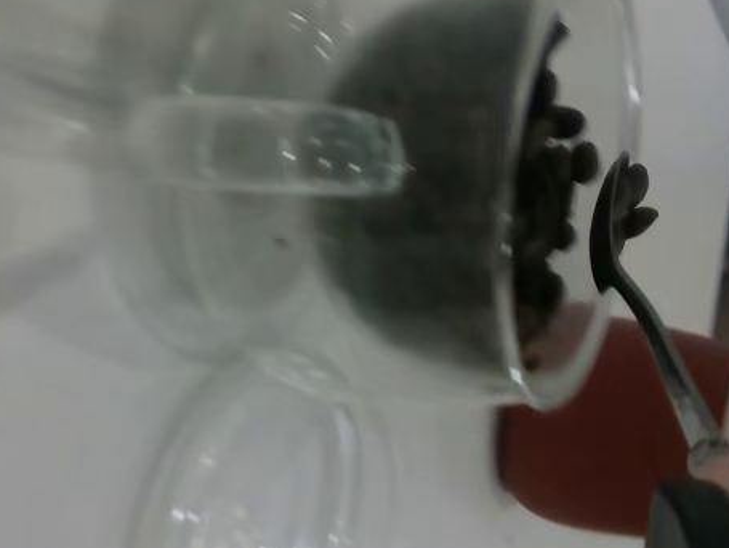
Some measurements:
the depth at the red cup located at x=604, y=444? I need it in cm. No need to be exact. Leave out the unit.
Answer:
38
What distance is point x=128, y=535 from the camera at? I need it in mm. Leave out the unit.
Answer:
214
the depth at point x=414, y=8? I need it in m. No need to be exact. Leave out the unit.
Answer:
0.19
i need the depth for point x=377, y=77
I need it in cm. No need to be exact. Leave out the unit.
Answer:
18
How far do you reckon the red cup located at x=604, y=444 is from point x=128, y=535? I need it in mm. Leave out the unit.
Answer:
218
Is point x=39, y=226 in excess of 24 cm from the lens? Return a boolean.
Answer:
false
